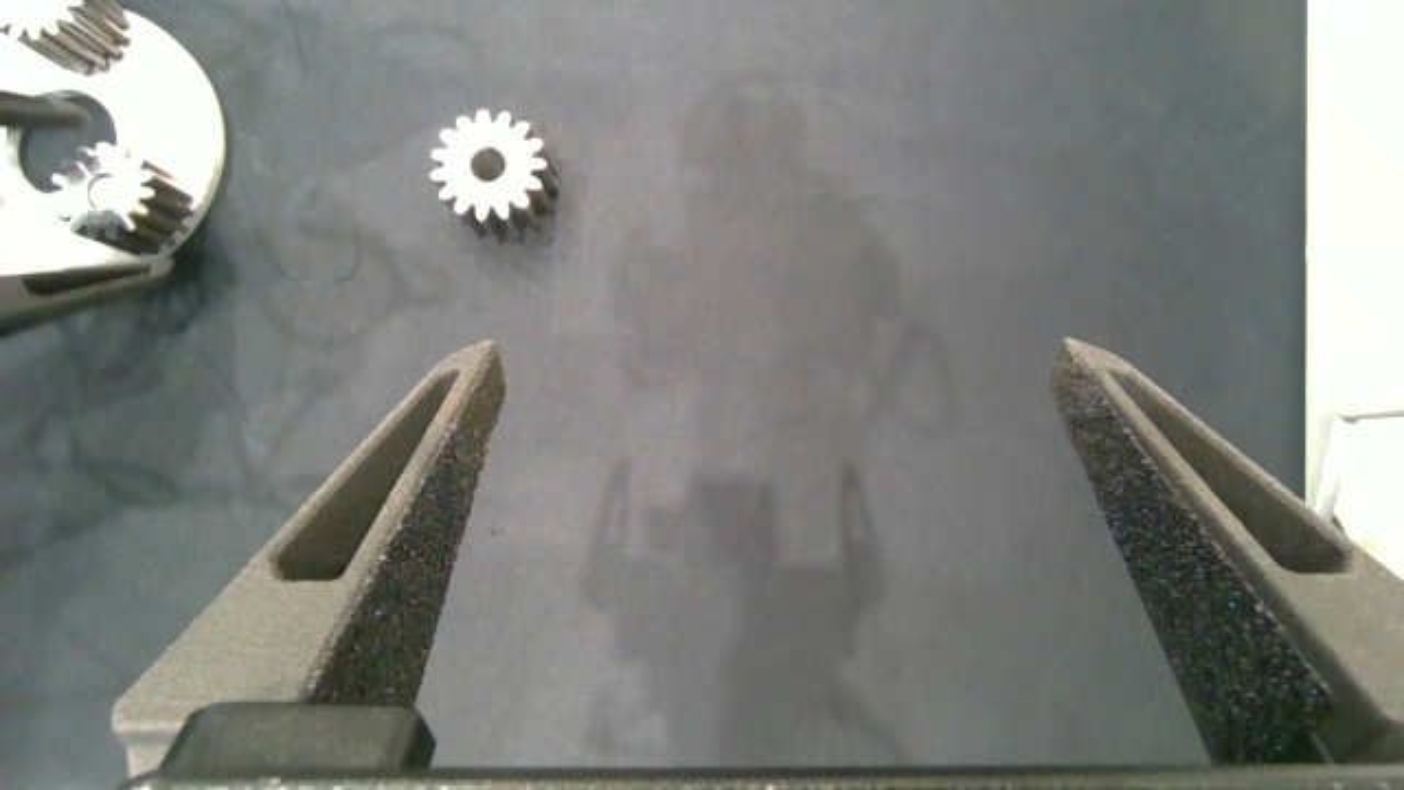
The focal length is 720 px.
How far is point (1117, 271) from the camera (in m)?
0.341
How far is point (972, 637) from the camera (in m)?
0.322
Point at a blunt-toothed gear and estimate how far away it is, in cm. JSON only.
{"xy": [494, 174], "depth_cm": 31.9}
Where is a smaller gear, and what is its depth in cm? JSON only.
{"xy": [128, 209], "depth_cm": 29.8}
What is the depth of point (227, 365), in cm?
32.6
